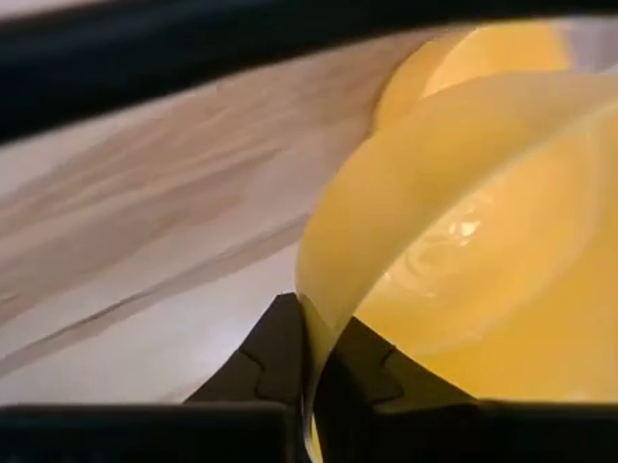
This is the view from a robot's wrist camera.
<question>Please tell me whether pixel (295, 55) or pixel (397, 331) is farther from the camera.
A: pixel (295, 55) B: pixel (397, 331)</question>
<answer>A: pixel (295, 55)</answer>
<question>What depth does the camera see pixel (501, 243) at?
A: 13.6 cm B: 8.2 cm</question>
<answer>A: 13.6 cm</answer>
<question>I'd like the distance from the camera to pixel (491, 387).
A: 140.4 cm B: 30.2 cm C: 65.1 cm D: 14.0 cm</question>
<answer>D: 14.0 cm</answer>
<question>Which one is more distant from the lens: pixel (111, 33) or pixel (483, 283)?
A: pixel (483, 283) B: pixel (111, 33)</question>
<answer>B: pixel (111, 33)</answer>
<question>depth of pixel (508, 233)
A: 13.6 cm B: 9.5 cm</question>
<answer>A: 13.6 cm</answer>
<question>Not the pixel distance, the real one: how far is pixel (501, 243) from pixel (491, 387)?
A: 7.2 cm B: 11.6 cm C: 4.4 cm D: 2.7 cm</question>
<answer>C: 4.4 cm</answer>
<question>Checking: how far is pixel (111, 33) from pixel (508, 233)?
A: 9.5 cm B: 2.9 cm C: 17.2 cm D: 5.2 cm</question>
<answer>C: 17.2 cm</answer>
